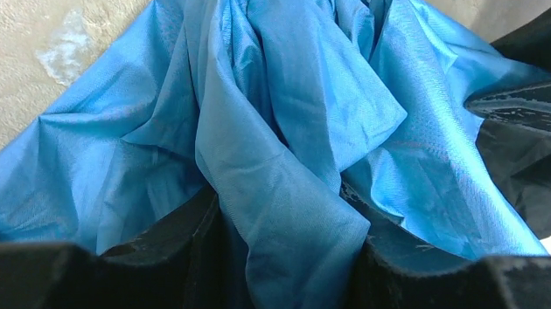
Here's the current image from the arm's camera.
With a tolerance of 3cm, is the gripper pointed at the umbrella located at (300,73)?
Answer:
No
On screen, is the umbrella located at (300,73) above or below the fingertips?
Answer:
Above
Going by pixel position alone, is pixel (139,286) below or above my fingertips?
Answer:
Below
